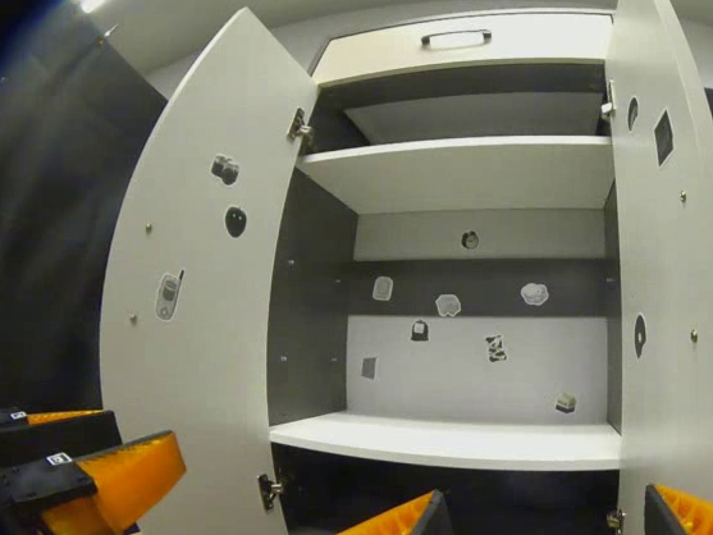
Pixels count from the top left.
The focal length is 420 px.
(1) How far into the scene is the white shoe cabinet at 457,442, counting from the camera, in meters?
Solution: 0.473 m
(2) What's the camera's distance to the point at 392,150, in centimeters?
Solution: 56.1 cm
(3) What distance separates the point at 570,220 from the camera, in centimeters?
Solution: 68.1 cm
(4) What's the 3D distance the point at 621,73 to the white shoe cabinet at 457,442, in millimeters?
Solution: 557 mm
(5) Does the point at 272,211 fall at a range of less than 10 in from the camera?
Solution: no
